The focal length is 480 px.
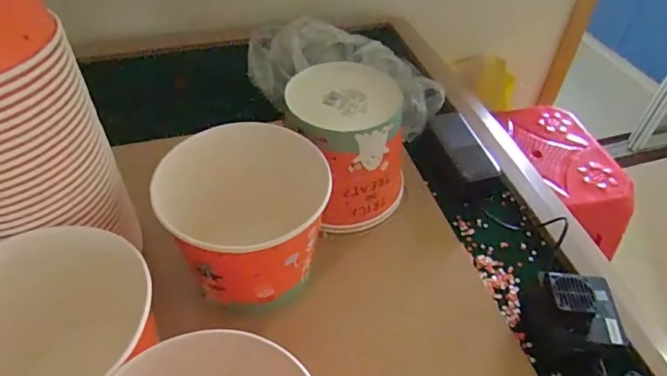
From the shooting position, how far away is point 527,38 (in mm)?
1260

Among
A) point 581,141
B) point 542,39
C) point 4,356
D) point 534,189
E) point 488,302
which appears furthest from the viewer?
point 542,39

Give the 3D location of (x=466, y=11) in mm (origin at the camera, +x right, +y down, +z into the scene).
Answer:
(361, -479, 1307)

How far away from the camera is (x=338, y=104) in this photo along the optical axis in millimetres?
532

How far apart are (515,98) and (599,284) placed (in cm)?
93.6

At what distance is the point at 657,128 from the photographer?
2028mm

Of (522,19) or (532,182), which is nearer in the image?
(532,182)

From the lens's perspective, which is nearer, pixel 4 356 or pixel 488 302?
pixel 4 356

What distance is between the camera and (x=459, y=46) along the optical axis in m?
1.367

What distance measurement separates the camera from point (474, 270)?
1.759 feet

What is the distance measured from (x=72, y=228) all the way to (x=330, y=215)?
0.258 m

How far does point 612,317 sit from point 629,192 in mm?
494

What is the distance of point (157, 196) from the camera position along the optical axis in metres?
0.426

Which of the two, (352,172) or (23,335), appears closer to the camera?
(23,335)

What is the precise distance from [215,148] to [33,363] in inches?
9.32

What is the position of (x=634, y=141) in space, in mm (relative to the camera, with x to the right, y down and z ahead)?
(1302, -200, 2085)

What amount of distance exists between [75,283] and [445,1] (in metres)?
1.205

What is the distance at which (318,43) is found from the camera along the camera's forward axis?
2.439ft

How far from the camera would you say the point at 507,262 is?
0.578m

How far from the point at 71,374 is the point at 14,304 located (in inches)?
3.07

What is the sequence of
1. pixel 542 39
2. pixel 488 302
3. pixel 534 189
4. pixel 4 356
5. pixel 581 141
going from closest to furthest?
pixel 4 356
pixel 488 302
pixel 534 189
pixel 581 141
pixel 542 39

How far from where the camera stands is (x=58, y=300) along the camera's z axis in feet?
1.364

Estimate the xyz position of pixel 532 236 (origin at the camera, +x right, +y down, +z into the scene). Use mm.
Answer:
(243, 59, 589)
